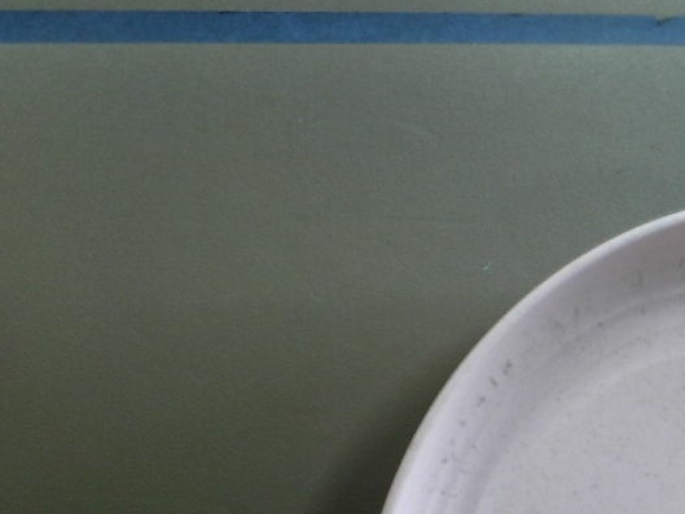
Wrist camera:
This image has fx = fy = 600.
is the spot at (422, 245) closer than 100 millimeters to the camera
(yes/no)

no

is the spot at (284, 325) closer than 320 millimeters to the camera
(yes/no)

yes

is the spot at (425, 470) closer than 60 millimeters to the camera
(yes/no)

no

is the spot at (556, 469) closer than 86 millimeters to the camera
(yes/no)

no

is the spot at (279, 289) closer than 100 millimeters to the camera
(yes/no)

no

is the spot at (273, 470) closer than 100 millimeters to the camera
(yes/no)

no

